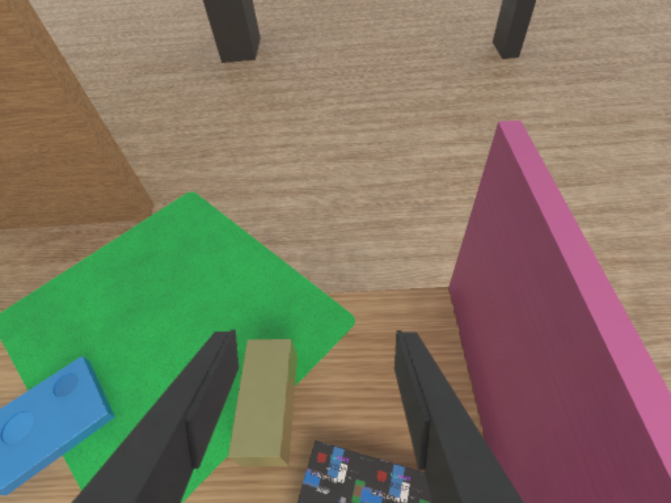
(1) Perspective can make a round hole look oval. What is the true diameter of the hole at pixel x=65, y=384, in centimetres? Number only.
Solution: 3.0
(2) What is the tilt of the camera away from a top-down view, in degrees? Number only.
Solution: 38
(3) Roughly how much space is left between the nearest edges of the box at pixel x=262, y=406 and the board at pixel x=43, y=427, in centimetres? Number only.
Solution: 16.2
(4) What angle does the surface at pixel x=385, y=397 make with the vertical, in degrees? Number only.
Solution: 90
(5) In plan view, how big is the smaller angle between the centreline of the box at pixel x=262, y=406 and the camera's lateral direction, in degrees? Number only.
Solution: 89
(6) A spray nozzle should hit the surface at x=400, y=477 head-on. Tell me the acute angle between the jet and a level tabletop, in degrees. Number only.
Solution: 90
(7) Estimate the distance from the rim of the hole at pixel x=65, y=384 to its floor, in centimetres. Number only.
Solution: 0.4
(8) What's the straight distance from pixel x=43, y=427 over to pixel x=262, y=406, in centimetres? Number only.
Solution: 26.3
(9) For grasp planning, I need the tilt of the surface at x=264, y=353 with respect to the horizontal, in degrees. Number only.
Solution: 0
